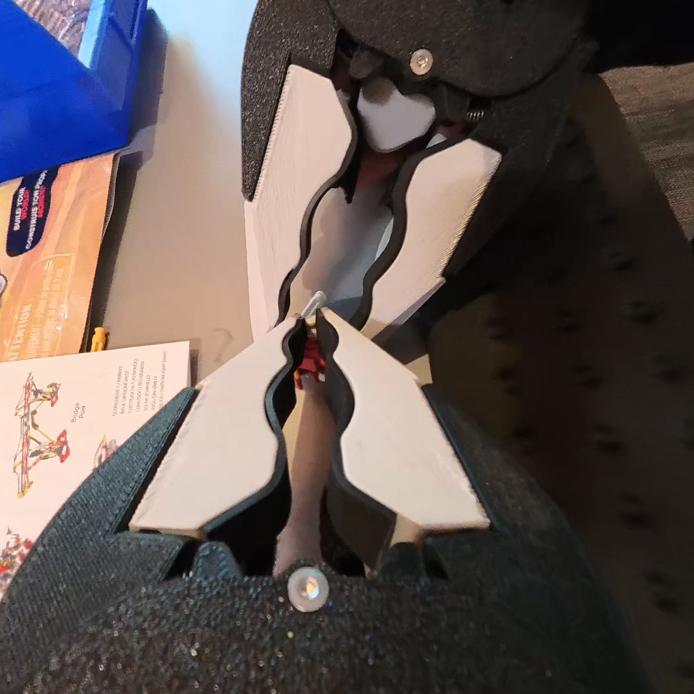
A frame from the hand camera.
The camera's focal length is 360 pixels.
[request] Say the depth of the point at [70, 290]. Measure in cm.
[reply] about 19cm
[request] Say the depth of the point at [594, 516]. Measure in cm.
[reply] about 12cm
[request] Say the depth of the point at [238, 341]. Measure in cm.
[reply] about 18cm
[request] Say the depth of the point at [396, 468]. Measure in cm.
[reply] about 7cm
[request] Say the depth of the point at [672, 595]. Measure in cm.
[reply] about 11cm
